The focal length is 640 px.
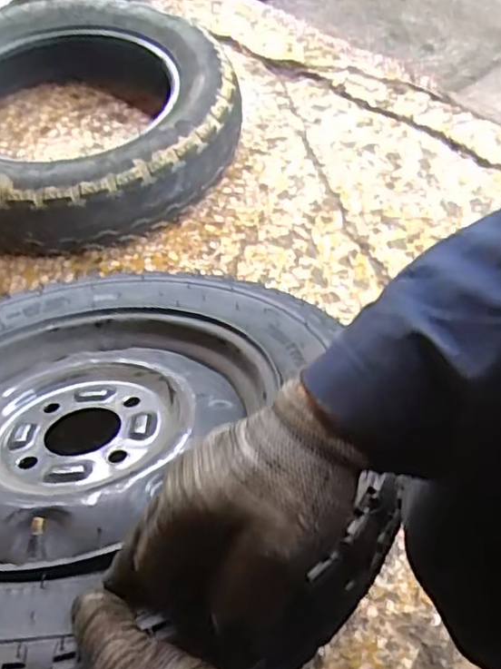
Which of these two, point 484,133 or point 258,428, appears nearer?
point 258,428

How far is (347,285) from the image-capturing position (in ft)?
2.62

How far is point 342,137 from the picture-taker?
3.216 feet

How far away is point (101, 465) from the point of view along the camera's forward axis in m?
0.47

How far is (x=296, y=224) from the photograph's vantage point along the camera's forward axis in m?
0.86

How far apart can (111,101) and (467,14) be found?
2.584 feet

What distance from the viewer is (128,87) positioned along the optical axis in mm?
1042

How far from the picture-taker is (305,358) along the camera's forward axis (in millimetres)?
514

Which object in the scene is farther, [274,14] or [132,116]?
[274,14]

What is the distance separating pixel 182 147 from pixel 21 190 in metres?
0.20

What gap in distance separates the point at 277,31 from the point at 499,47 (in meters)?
0.44

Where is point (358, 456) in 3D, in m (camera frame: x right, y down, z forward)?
(0.045, 0.052, 0.268)

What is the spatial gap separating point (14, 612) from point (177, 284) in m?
0.39

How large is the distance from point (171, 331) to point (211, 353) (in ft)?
0.19

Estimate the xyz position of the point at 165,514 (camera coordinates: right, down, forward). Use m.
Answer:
(-0.038, 0.080, 0.278)

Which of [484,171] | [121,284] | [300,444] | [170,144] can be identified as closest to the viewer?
[300,444]

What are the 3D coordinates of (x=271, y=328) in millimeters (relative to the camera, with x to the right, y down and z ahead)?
(19, -5, 571)

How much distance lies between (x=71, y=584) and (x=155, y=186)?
0.55 m

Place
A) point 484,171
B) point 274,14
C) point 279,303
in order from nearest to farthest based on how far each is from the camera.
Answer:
point 279,303 → point 484,171 → point 274,14

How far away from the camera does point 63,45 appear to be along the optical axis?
97.5 centimetres

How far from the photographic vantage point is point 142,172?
77.6 cm

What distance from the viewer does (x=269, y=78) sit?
108.7 cm

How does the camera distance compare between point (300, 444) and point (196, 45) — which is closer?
point (300, 444)
